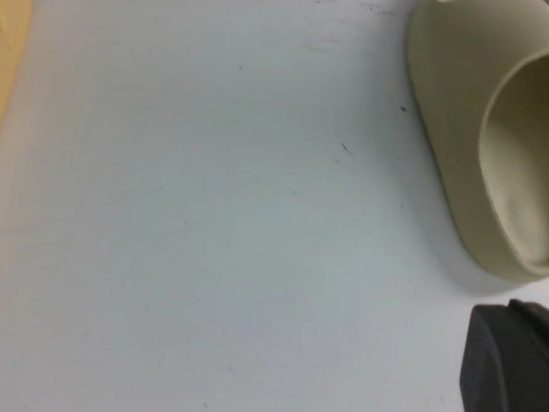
What depth does the camera see point x=313, y=75 at in centimeters? Leave out the unit.
41.8
is point x=16, y=402 more distant from the lens than point x=379, y=110
Reply YES or NO.
NO
Which is nearer in depth, point x=254, y=391 or point x=286, y=112?
point x=254, y=391
